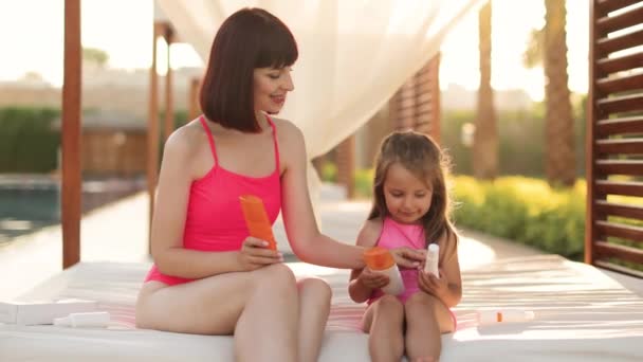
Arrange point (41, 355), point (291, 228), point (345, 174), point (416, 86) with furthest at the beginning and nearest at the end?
point (345, 174), point (416, 86), point (291, 228), point (41, 355)

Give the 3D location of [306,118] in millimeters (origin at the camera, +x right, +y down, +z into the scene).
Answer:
(-70, -288, 4121)

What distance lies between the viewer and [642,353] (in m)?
2.31

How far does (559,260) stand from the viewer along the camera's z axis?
394 centimetres

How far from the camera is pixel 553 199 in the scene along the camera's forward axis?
7.87 meters

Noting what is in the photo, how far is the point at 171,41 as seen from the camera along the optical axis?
8812 millimetres

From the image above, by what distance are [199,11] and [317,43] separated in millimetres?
553

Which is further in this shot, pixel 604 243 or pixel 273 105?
pixel 604 243

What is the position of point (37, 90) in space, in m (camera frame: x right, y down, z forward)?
(-8.20, -2.61, 25.95)

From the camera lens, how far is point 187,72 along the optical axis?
36.3 ft

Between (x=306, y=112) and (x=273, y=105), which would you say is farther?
(x=306, y=112)

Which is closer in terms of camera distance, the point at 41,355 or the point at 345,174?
the point at 41,355

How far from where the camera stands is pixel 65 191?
3.98m

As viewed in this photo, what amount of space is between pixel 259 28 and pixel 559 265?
1980mm

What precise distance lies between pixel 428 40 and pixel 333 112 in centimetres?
55

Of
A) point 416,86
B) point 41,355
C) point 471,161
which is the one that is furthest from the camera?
point 471,161

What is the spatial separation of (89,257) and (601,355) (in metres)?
5.05

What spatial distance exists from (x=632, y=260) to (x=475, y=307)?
1143 millimetres

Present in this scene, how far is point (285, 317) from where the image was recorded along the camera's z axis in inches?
85.7

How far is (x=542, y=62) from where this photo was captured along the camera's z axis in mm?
14820

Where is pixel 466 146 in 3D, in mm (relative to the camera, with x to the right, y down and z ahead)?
(3420, -808, 21141)

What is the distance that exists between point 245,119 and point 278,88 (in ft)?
0.42

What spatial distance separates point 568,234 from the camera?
7.20 meters
